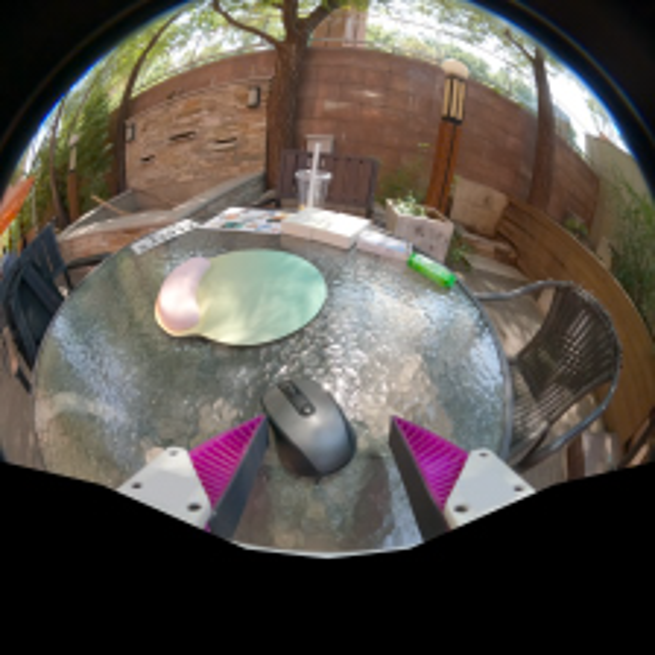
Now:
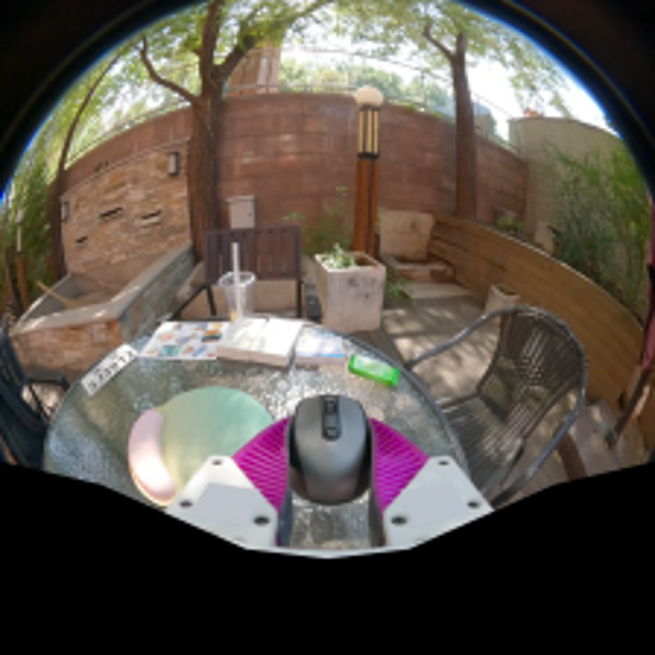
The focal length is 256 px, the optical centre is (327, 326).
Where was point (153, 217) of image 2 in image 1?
[227, 143]
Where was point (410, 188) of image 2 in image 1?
[489, 164]
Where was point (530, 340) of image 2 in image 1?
[577, 321]
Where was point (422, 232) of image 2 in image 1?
[494, 209]
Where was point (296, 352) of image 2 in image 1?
[360, 238]
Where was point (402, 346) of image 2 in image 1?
hidden
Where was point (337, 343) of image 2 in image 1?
[400, 242]
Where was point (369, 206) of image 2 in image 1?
[447, 166]
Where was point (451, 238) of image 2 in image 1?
[521, 222]
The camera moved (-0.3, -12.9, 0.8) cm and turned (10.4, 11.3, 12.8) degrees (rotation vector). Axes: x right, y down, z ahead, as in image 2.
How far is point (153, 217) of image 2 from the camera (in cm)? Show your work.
Same point in image 1: (227, 143)
Lens distortion: too large to triangulate
Depth ~ 244.2 cm
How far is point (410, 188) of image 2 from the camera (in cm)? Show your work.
Same point in image 1: (489, 164)
Lens distortion: too large to triangulate
Depth ~ 313.2 cm
